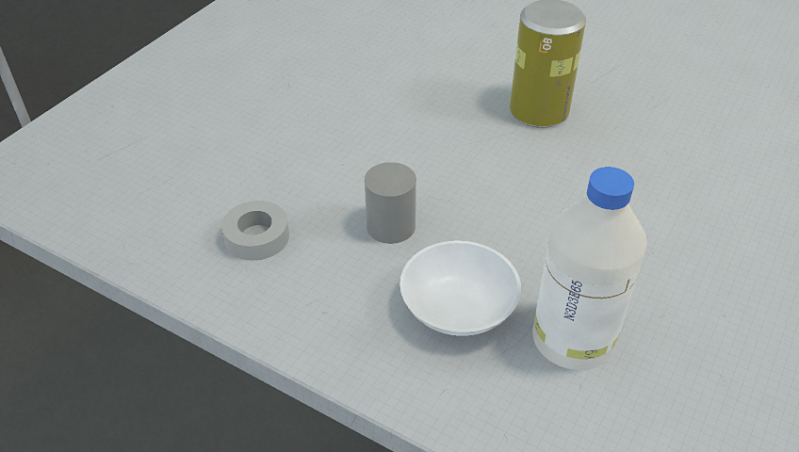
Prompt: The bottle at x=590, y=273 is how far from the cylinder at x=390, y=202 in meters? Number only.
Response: 0.210

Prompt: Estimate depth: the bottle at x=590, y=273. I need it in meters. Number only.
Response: 0.561

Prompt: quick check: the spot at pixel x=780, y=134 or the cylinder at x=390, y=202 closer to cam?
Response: cylinder at x=390, y=202

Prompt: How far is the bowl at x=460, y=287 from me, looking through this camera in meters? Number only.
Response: 0.697

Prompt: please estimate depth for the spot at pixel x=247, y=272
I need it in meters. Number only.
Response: 0.716

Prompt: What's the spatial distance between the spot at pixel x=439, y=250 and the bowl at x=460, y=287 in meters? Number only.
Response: 0.037

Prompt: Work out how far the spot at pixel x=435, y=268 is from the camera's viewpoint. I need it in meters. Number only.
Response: 0.702

